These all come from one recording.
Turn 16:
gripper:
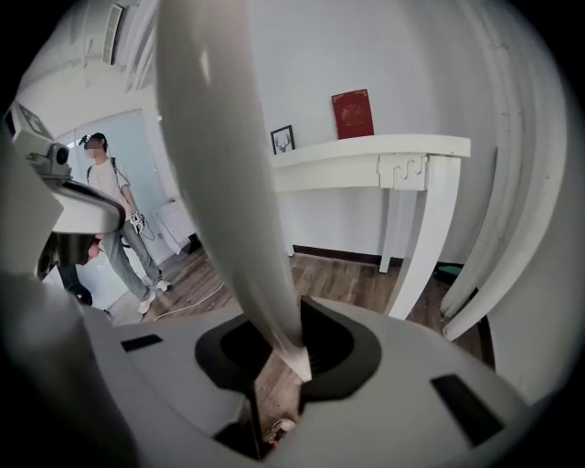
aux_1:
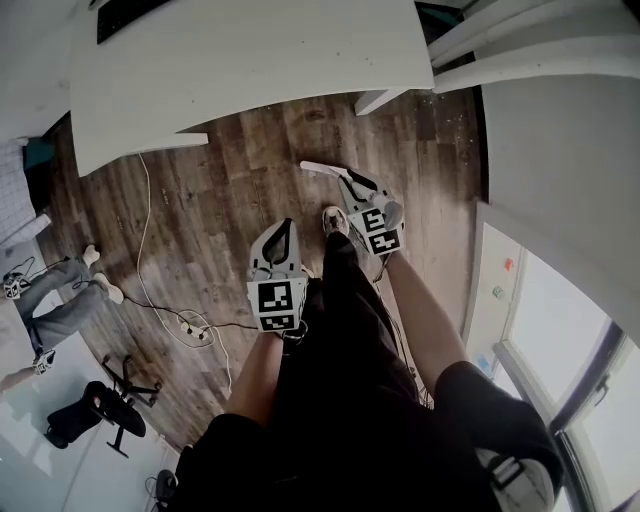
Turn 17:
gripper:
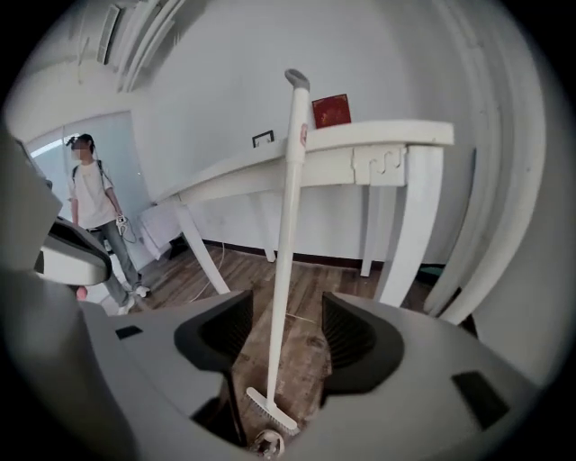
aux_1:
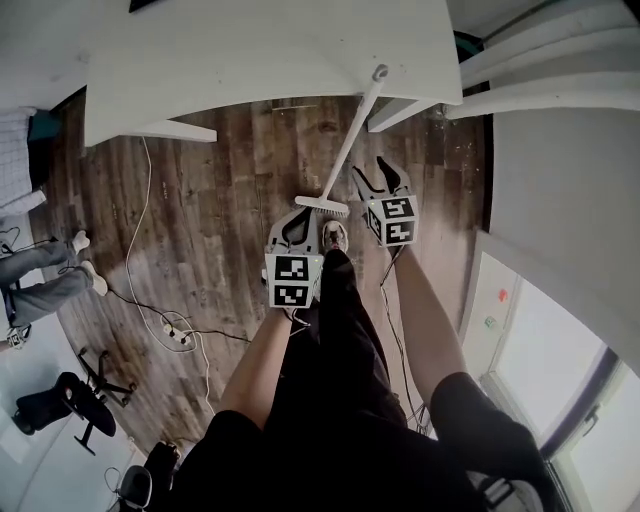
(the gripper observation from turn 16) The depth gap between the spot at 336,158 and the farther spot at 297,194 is 71.5 cm.
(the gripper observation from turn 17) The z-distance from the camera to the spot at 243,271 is 107.6 cm.
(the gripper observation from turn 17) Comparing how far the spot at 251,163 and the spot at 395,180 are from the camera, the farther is the spot at 251,163.
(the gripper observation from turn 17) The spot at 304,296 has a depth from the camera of 77.7 cm.
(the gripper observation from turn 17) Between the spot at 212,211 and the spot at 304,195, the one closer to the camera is the spot at 304,195.
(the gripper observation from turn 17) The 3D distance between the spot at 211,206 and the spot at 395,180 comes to 143.4 cm.
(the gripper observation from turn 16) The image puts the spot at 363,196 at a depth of 71.2 cm.
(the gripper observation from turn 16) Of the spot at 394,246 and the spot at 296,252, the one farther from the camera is the spot at 296,252.
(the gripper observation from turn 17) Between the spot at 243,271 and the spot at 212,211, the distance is 69.1 cm.
